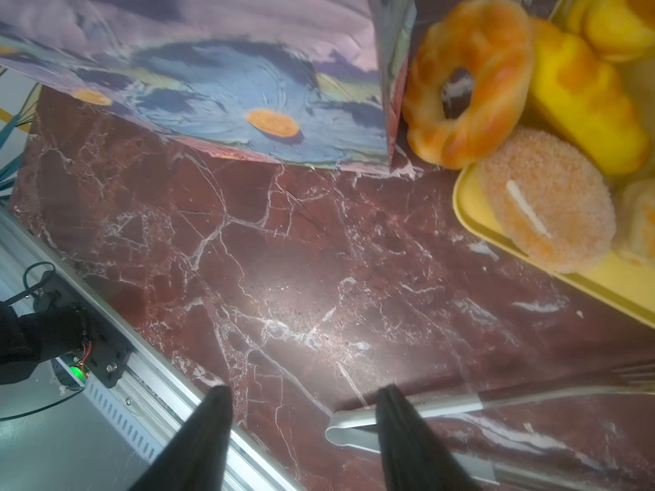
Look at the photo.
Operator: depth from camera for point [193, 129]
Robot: 217mm
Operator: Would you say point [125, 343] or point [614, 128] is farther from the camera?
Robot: point [125, 343]
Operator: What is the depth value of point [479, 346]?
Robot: 266mm
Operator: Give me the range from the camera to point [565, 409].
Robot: 253mm
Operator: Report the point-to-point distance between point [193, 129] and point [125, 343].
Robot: 313mm
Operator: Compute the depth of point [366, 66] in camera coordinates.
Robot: 99mm
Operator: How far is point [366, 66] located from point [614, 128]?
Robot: 196mm
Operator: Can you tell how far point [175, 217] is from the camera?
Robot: 343mm
